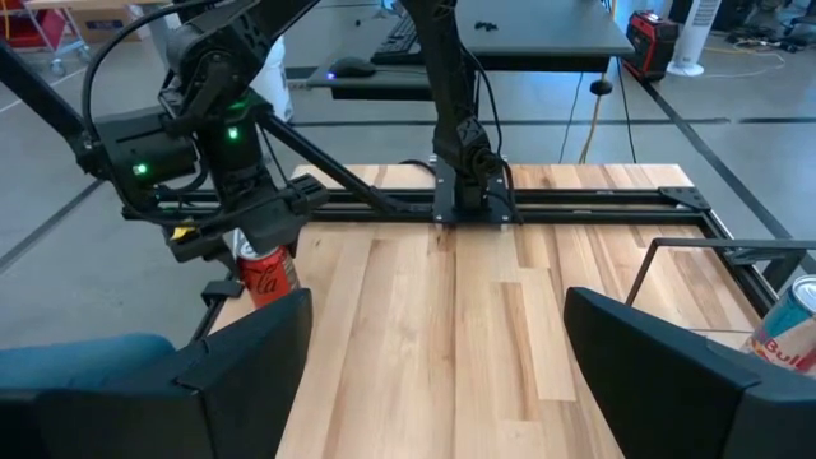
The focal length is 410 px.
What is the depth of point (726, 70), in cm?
320.4
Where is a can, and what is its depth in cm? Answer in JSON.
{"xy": [268, 272], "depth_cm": 49.9}
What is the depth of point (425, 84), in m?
1.033
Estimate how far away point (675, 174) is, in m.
0.764
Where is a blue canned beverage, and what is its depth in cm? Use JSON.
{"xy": [780, 342], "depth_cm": 34.9}
